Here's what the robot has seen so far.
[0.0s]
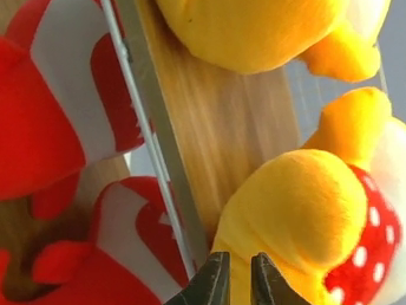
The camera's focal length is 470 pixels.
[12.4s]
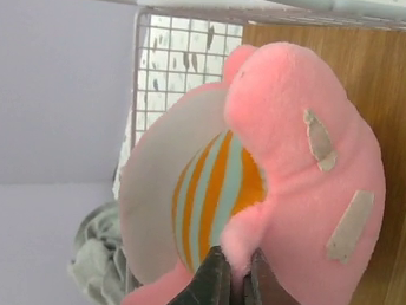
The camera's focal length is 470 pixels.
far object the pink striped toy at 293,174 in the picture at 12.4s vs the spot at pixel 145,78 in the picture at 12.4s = The spot at pixel 145,78 in the picture at 12.4s.
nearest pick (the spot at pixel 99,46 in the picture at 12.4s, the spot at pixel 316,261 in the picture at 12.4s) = The spot at pixel 316,261 in the picture at 12.4s.
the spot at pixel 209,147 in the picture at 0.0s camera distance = 22 cm.
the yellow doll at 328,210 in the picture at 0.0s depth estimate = 14 cm.
